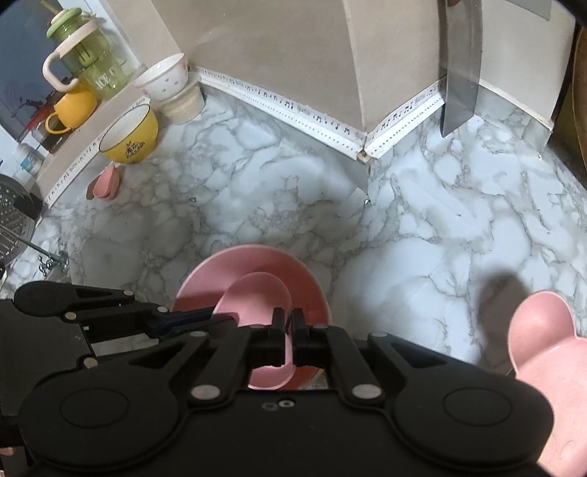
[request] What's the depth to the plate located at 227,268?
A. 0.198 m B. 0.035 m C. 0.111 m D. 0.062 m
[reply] A. 0.198 m
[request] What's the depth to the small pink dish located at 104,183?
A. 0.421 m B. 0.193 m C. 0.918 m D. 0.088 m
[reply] A. 0.421 m
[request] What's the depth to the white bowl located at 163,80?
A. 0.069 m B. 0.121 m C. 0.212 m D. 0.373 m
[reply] D. 0.373 m
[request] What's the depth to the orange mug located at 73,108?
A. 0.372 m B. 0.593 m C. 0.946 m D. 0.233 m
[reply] A. 0.372 m
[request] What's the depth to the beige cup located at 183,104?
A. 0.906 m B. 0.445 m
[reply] B. 0.445 m
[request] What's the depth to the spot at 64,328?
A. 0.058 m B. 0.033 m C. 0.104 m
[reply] C. 0.104 m
